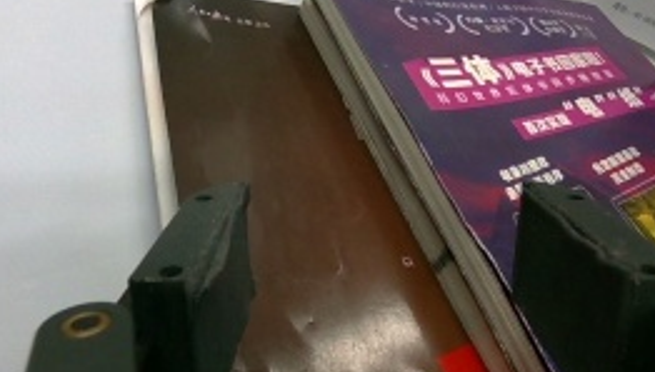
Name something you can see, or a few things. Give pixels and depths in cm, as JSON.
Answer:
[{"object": "brown booklet", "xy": [311, 258], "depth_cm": 15.3}, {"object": "purple magazine", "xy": [583, 146], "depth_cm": 20.2}]

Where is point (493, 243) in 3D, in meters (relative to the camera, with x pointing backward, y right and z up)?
(-0.150, 0.046, -0.016)

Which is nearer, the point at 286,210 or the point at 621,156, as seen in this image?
the point at 286,210

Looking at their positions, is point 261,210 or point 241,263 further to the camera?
point 261,210

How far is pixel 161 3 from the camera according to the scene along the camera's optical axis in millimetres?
202

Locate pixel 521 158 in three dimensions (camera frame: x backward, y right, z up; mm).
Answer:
(-184, 66, 9)

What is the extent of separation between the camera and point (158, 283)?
6.8cm

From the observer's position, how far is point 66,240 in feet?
0.46

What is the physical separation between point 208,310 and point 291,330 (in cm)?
6.7

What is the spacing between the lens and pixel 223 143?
0.17 meters

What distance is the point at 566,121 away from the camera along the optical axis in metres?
0.21

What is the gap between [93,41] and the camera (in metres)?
0.19

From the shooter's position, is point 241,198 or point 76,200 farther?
point 76,200

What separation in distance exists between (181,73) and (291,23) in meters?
0.06

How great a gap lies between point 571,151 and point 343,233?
3.76 inches

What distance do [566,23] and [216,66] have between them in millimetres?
179

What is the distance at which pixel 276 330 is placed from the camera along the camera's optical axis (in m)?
0.14

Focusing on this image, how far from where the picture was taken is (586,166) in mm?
194
